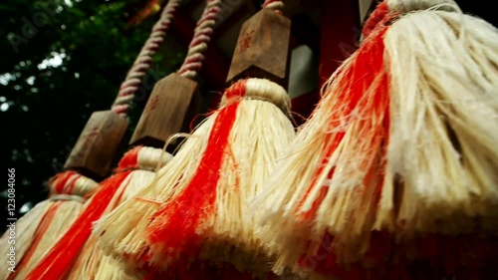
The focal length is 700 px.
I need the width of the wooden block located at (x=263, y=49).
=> 8.9 cm
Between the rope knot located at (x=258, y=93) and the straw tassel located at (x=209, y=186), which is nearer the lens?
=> the straw tassel
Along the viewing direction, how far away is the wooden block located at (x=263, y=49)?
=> 112.1 cm
